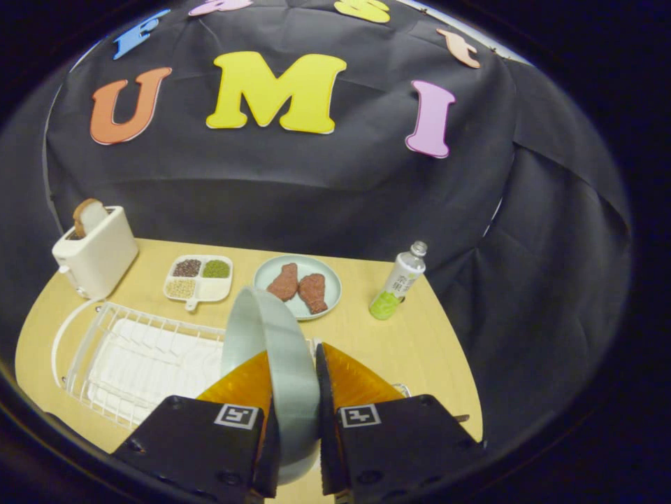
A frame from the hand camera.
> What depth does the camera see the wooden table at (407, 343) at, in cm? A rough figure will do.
~45 cm
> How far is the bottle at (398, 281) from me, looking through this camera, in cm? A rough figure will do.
~43 cm
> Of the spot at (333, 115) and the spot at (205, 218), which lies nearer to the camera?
the spot at (333, 115)
